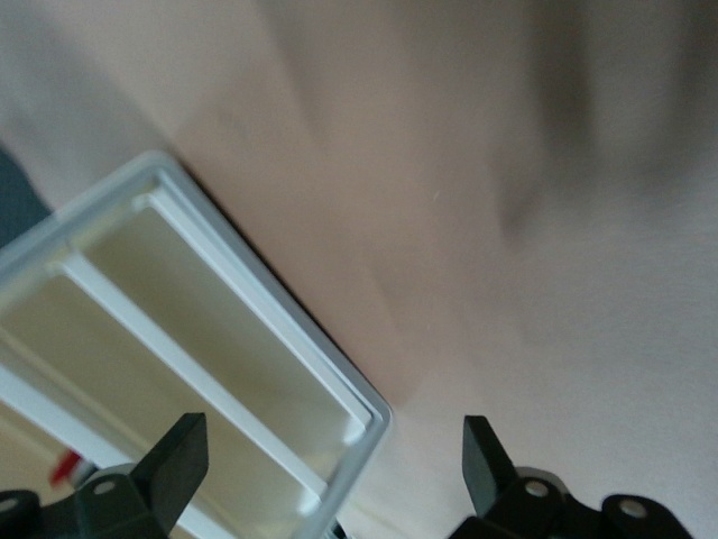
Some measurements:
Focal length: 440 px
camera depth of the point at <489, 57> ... 13 cm
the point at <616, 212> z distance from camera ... 14 cm
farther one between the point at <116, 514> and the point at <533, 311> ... the point at <533, 311>
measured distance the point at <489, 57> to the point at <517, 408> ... 20 cm
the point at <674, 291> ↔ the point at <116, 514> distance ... 18 cm
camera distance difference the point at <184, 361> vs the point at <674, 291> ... 13 cm
